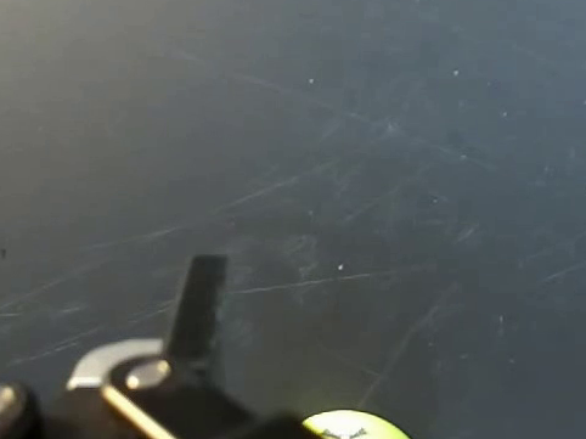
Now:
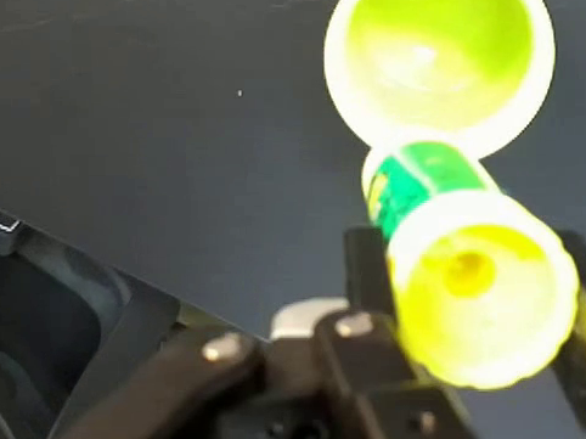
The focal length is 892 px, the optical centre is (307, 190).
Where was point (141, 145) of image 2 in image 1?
out of view
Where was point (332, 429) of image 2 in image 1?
on the gripper
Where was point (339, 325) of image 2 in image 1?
on the gripper
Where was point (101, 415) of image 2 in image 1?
on the gripper
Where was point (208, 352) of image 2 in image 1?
on the gripper
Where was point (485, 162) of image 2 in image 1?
out of view
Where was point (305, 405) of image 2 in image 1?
on the gripper
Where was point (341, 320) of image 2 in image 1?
on the gripper
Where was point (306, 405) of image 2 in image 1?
on the gripper
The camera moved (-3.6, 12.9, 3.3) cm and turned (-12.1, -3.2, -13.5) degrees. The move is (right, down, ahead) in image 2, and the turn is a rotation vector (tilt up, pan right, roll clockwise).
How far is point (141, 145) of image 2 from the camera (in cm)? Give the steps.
In image 1: out of view, so can't triangulate
Depth by eye ≈ 47.3 cm
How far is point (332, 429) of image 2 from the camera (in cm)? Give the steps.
In image 1: it moves with the camera, so can't triangulate
Depth by eye ≈ 11.6 cm
